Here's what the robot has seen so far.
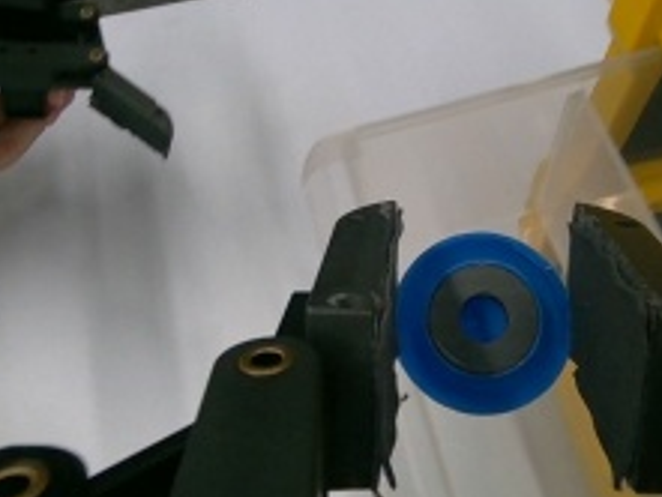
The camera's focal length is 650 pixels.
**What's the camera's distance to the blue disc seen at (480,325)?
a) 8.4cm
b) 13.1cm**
a

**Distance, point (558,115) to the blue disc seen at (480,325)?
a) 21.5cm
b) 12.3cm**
b

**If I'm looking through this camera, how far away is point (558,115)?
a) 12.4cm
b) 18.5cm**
b

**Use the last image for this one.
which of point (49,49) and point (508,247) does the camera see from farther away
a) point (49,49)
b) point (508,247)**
a

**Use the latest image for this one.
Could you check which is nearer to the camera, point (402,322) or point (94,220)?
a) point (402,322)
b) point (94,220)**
a

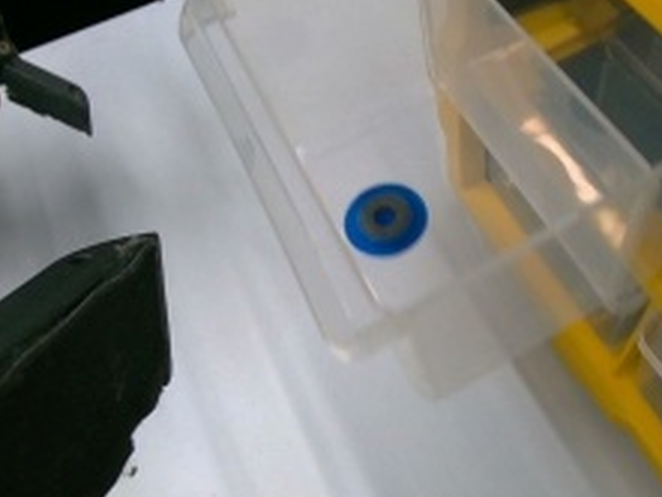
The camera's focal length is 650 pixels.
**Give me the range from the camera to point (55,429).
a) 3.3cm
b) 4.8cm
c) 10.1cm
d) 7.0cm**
d

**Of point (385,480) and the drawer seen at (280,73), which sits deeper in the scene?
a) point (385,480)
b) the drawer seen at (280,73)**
a

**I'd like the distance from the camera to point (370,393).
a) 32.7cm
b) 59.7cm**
a

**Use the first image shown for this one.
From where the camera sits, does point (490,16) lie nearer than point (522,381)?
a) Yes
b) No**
b

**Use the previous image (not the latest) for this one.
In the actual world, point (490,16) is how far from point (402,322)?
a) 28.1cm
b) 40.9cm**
b

